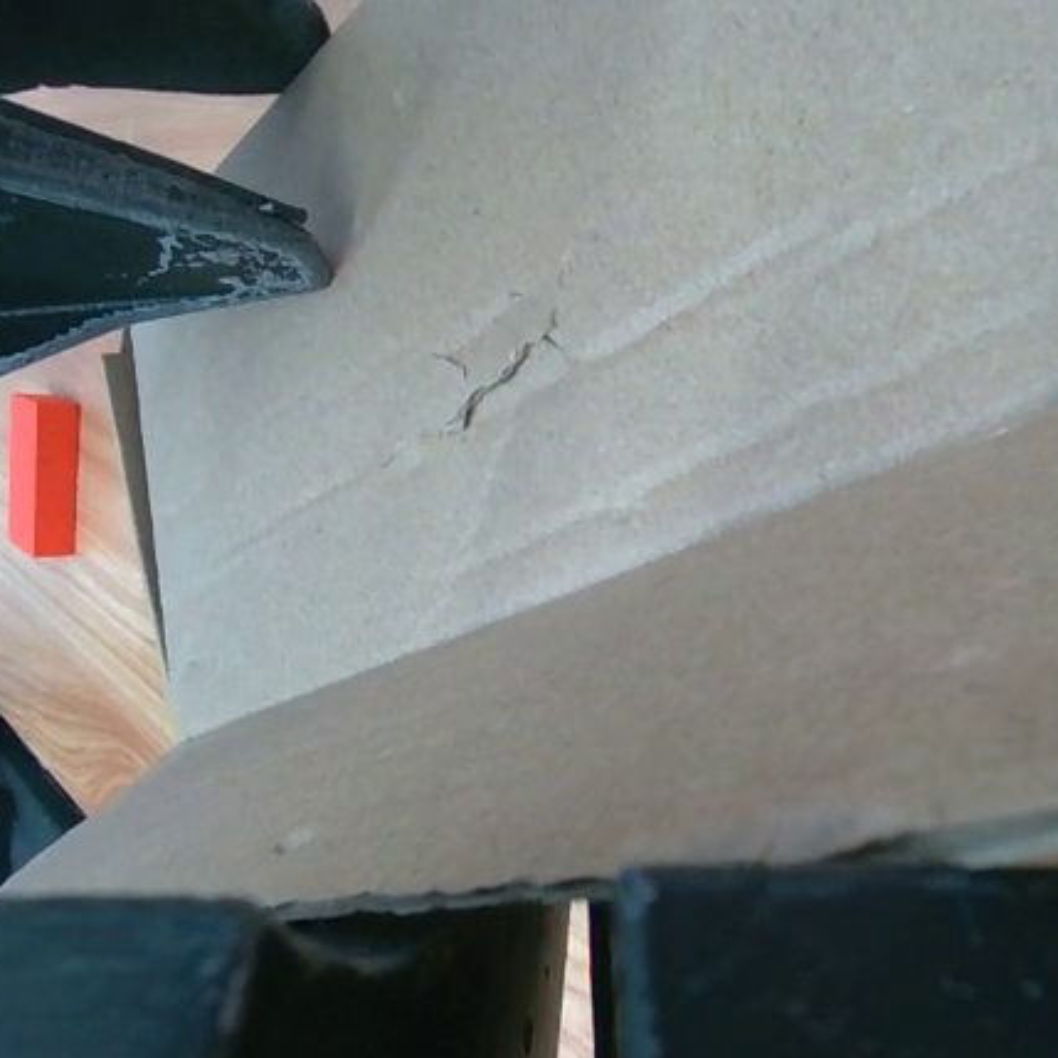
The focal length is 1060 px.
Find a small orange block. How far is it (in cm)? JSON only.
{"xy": [43, 415], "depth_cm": 33.2}
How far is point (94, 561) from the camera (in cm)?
33.7
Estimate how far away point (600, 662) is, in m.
0.09
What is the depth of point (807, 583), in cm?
7.9
